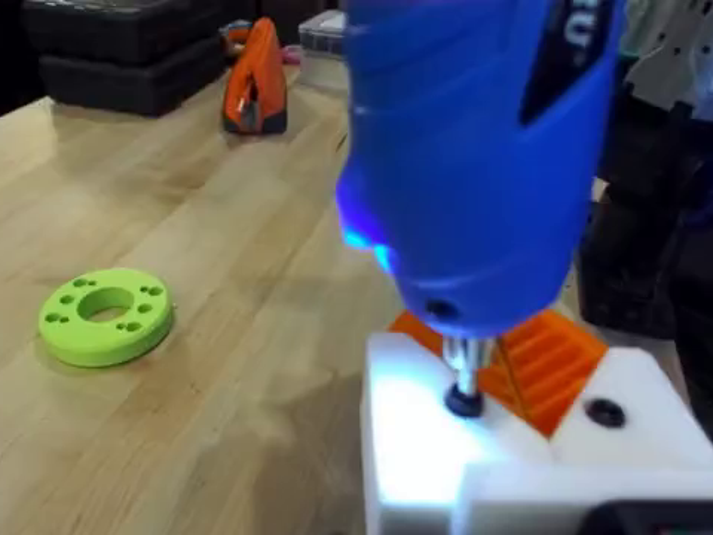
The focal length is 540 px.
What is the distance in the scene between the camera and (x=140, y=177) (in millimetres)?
573

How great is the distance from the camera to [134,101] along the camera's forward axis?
688 millimetres

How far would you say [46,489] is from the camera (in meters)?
0.288

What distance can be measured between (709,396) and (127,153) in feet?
4.873

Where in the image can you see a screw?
(462,400)

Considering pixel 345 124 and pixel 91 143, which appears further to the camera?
pixel 345 124

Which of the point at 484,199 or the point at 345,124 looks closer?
the point at 484,199

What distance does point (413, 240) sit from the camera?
0.330ft

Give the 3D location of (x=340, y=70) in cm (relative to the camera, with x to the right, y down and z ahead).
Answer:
(-2.4, -29.7, 82.0)

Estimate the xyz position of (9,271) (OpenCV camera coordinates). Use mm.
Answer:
(-283, 3, 434)

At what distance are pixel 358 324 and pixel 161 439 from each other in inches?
6.37

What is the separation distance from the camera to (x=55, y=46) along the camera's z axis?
67.5 cm

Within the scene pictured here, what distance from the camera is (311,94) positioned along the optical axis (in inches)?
32.12

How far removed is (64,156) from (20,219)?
131 mm

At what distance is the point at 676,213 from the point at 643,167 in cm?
4.8

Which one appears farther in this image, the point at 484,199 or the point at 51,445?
the point at 51,445

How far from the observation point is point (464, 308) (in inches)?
4.25

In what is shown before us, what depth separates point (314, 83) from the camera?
0.843m

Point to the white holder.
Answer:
(525, 455)
